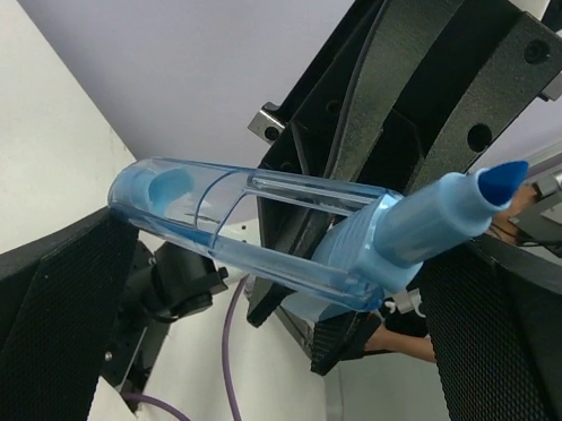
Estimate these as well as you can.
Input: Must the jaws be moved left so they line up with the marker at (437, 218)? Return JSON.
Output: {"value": false}
